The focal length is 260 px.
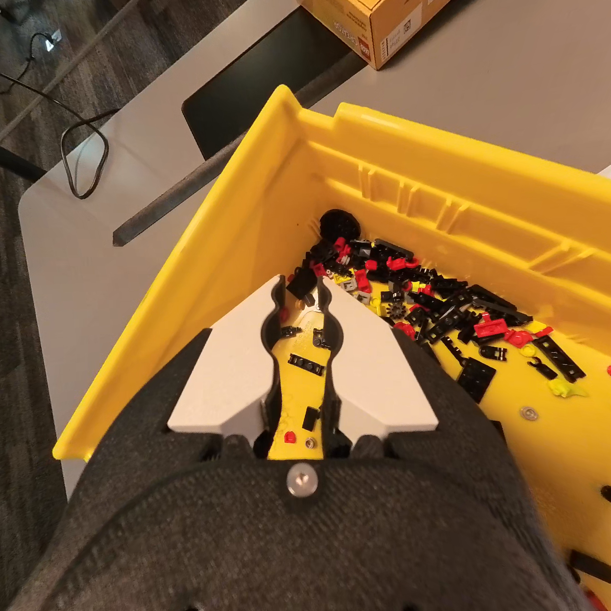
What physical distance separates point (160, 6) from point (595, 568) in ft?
8.71

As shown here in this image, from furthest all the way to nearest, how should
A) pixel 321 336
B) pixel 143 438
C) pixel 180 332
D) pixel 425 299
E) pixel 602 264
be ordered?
pixel 321 336 → pixel 425 299 → pixel 180 332 → pixel 602 264 → pixel 143 438

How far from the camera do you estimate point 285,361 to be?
203mm

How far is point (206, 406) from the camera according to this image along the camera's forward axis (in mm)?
68

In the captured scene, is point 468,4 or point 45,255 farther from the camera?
point 45,255

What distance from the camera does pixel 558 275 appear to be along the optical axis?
0.12 metres

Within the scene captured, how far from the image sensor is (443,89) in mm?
205

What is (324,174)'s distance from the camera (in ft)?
0.52

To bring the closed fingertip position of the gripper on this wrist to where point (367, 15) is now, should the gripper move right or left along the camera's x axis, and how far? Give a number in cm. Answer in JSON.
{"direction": "right", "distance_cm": 4.5}

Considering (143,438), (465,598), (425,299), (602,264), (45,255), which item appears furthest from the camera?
(45,255)

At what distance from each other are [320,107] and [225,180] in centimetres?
17.5

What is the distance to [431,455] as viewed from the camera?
0.190ft

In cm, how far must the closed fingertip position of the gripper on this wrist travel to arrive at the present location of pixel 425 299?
8.4

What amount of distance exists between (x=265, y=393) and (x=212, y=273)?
0.10 m

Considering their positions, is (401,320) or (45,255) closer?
(401,320)

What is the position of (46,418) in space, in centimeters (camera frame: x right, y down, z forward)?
(-128.7, 56.2, 127.2)

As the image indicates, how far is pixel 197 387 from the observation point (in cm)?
7.3

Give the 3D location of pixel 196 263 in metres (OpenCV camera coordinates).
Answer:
(-0.057, -0.022, 0.134)

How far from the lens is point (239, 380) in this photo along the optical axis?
0.07m

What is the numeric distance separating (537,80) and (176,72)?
0.36 metres

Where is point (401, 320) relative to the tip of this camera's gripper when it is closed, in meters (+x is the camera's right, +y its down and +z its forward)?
(0.068, 0.026, 0.031)

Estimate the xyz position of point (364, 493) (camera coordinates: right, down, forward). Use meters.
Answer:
(0.011, 0.035, 0.048)

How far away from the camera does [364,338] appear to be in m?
0.09

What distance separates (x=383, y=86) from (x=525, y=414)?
271mm

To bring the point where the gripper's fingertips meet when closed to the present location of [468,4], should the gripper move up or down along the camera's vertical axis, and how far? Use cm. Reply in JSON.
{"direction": "up", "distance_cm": 23.1}

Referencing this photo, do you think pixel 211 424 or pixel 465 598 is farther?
pixel 211 424

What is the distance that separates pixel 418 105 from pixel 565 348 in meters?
0.21
